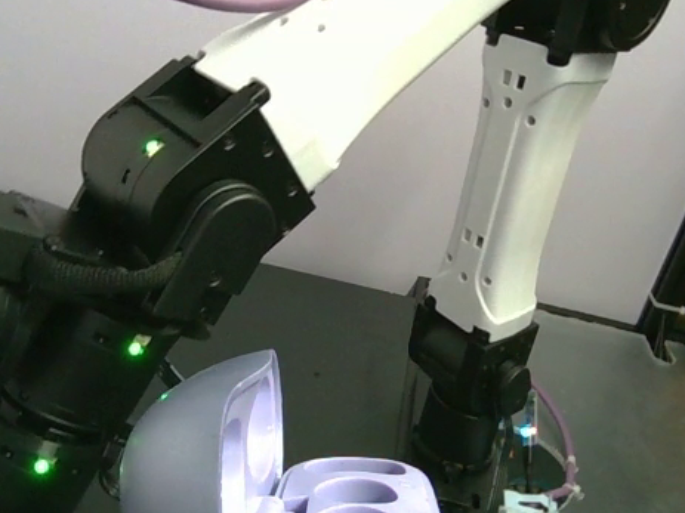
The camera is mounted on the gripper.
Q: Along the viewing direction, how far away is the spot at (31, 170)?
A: 86.2 cm
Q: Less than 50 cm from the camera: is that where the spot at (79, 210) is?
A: yes
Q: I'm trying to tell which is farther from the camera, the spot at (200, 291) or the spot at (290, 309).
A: the spot at (290, 309)
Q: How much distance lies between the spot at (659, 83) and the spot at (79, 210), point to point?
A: 64.0 cm
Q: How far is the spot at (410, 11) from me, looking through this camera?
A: 26.7 cm
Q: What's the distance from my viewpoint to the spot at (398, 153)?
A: 76.7 cm
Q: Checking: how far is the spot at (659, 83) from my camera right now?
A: 68.6 cm
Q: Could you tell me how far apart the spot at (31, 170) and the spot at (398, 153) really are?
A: 49.0 cm
